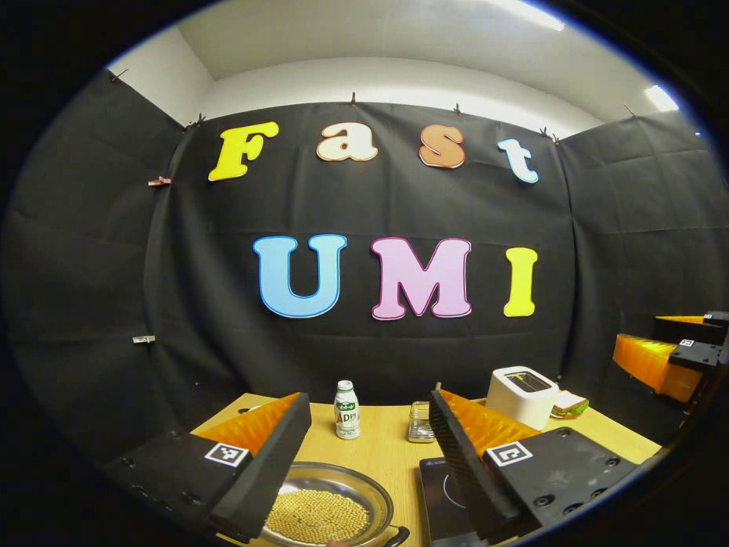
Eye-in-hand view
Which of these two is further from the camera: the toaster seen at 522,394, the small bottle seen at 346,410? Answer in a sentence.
When the toaster seen at 522,394 and the small bottle seen at 346,410 are compared by camera distance, the farther is the small bottle.
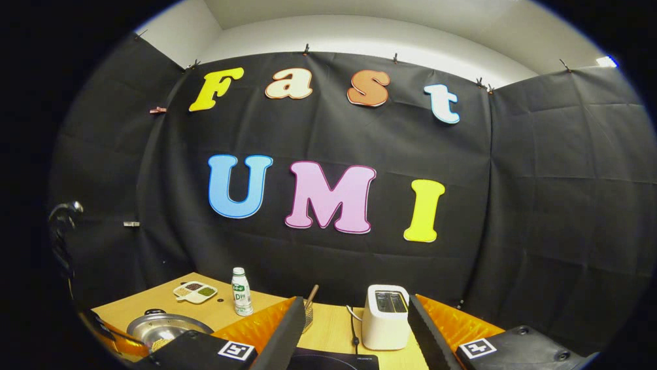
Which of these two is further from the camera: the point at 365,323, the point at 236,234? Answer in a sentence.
When the point at 365,323 and the point at 236,234 are compared by camera distance, the farther is the point at 236,234.
